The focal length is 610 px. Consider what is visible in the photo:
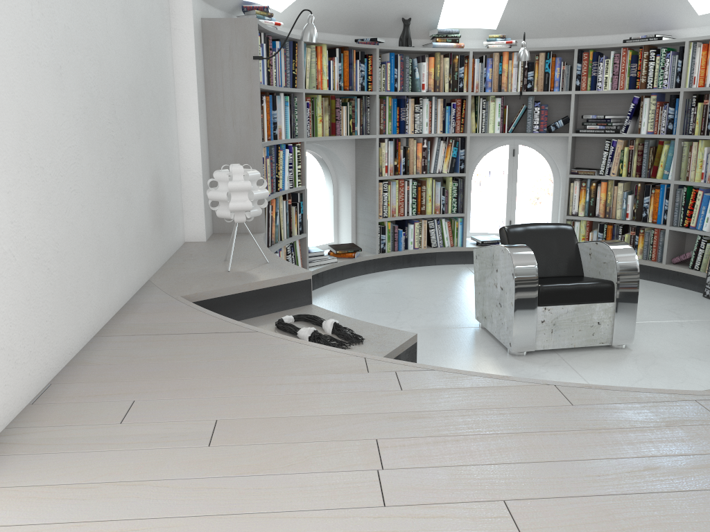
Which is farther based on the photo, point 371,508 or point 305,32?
point 305,32

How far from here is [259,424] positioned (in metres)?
1.56

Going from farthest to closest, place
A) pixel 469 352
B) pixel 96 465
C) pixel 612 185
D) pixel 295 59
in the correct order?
pixel 612 185, pixel 295 59, pixel 469 352, pixel 96 465

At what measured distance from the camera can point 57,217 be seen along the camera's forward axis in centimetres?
190

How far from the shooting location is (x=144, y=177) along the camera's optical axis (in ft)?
9.55

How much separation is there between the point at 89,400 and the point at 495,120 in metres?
4.94

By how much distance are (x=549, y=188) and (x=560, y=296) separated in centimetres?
2919

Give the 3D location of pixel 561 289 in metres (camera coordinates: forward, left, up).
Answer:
(3.75, -1.26, -0.25)

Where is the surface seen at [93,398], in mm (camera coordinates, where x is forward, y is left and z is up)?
(1711, 727, -421)

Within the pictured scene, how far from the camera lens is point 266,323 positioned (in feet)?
9.31

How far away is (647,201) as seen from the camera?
5.41m

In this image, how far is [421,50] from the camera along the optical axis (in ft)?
18.3

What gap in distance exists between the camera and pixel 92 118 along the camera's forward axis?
2230 mm

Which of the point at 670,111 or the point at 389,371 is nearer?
the point at 389,371

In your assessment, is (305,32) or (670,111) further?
(670,111)

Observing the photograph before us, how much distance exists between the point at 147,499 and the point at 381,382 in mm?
753

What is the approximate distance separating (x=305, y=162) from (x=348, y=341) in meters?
2.60

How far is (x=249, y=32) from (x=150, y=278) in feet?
5.79

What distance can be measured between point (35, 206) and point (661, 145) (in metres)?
5.05

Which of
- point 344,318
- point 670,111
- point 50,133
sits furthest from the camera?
point 670,111

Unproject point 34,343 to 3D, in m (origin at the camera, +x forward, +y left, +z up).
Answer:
(1.73, 0.90, -0.27)

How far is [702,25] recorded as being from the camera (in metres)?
5.16

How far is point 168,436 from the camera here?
151cm
